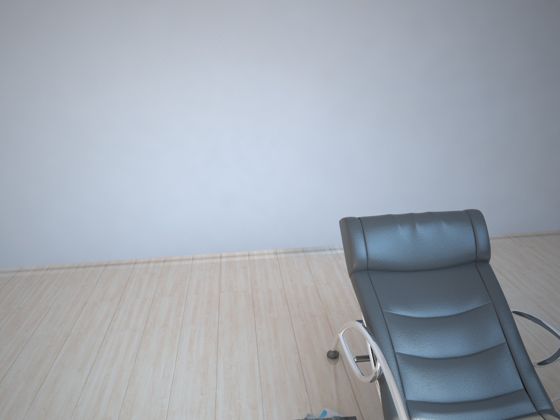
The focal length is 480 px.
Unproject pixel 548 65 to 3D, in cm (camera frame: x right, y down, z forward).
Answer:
(225, -121, 406)

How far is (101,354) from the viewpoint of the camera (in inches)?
120

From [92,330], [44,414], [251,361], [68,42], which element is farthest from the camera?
[68,42]

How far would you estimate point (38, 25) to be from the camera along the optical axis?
358 cm

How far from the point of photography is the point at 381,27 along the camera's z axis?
3825 mm

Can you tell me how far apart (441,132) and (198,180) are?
83.4 inches

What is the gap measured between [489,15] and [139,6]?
2.73 m

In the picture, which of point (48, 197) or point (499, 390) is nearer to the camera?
point (499, 390)

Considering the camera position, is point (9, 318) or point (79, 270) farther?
point (79, 270)

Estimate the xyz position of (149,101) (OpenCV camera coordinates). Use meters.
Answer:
(-1.04, -0.85, 3.84)

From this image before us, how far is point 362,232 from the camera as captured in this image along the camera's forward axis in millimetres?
2431

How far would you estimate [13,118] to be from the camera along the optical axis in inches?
149

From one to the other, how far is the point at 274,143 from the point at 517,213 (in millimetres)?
2366

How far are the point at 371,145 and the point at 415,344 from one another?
7.48 ft

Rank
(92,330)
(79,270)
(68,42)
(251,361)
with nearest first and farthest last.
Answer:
(251,361) → (92,330) → (68,42) → (79,270)

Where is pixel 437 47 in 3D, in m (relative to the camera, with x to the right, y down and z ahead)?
(1.27, -1.31, 3.92)

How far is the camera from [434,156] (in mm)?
4223

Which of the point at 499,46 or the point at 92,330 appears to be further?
the point at 499,46

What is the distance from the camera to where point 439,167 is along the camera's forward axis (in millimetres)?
4264

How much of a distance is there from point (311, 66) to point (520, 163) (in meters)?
2.08

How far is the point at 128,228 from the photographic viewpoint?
4.17 m

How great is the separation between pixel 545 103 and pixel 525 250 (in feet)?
4.21

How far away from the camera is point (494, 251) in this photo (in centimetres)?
429
